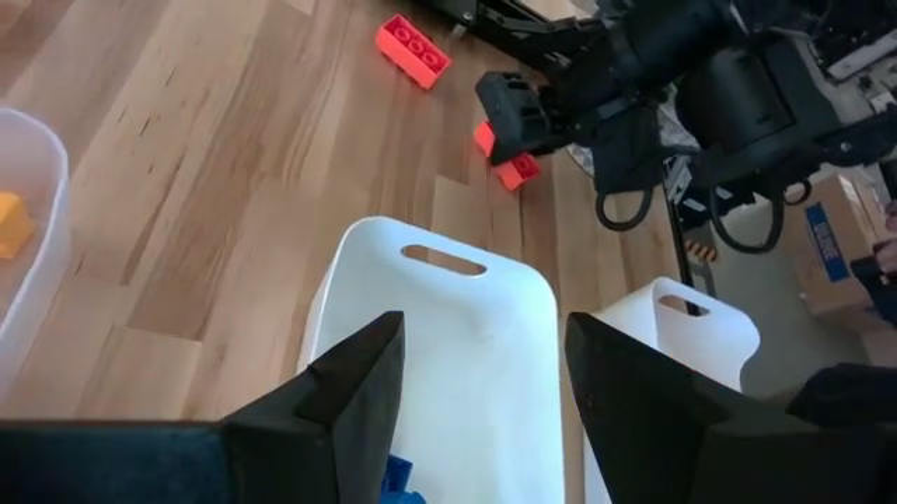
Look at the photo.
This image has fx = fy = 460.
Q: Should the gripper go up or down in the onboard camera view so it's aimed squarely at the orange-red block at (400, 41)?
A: up
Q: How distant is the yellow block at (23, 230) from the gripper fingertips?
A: 250 millimetres
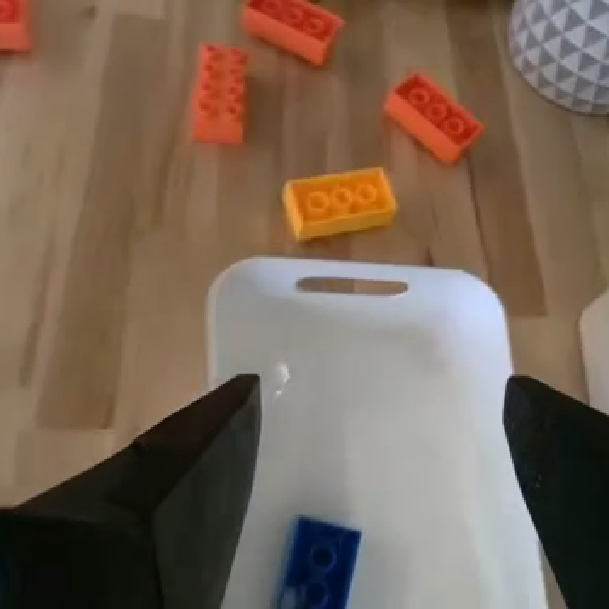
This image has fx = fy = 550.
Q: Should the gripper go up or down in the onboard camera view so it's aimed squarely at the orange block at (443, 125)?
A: up
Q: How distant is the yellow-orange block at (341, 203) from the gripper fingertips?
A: 250 millimetres
